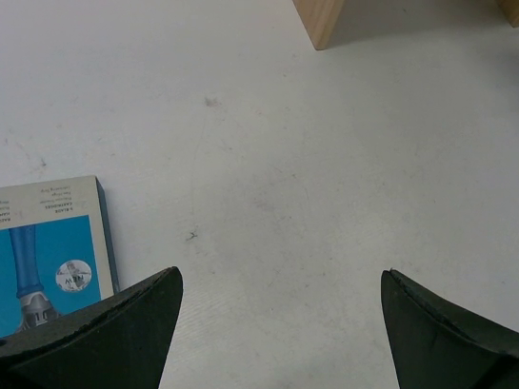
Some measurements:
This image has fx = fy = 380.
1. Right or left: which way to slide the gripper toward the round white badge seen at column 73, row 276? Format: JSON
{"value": "left"}
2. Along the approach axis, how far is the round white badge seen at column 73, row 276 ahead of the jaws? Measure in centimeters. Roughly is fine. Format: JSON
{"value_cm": 9}
